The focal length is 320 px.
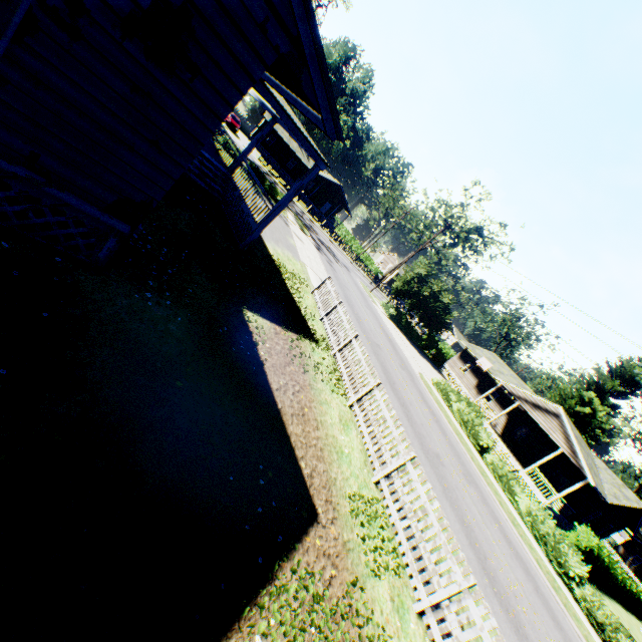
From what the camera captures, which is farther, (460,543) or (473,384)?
(473,384)

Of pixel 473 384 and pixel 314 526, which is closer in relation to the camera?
pixel 314 526

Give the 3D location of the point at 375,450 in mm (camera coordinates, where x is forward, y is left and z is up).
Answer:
(9141, -1557, -3699)

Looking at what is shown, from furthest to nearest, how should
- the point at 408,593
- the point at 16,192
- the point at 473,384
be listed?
1. the point at 473,384
2. the point at 408,593
3. the point at 16,192

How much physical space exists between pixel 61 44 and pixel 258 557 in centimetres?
660

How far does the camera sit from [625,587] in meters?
26.6

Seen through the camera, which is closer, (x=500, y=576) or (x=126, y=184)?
(x=126, y=184)

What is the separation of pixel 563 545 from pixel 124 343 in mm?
22491

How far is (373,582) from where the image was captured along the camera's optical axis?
5613mm

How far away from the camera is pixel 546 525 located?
690 inches

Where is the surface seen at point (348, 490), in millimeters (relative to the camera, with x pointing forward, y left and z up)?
(6938, -596, -3653)

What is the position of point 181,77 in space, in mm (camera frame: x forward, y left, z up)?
(4215, 1837, 3194)

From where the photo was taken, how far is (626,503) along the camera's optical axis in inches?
1037

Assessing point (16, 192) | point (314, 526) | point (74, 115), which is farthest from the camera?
point (314, 526)

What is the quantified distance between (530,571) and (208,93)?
62.3ft

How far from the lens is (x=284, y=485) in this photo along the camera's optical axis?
18.1 feet

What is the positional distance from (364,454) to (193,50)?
29.1 feet

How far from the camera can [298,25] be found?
391 cm

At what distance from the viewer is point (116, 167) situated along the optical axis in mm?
4625

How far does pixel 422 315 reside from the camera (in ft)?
129

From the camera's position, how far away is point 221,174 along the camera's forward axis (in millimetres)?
14602

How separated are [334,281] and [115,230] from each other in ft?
64.0

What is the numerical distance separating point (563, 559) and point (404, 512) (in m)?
16.0
